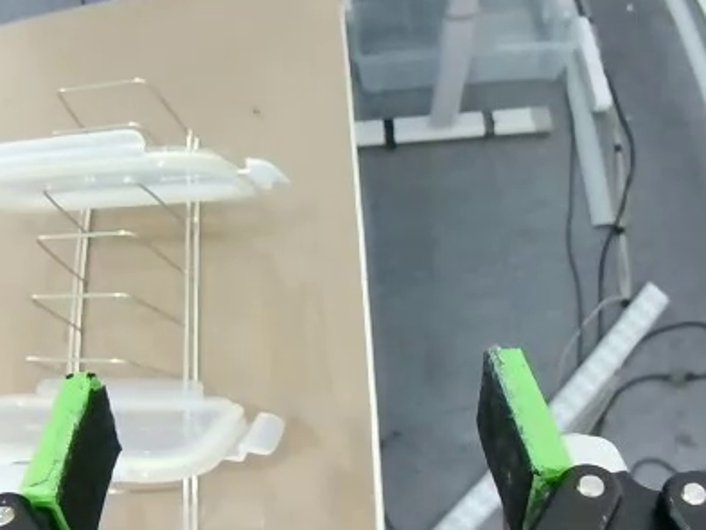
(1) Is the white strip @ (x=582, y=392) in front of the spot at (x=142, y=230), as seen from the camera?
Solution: No.
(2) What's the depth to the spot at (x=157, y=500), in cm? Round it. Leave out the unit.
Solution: 42
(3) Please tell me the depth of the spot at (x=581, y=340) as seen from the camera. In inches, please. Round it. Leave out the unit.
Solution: 52
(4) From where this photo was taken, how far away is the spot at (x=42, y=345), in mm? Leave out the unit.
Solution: 452
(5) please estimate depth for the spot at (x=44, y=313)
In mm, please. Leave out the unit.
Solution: 460
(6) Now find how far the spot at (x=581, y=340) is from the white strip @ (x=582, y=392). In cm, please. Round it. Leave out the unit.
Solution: 11
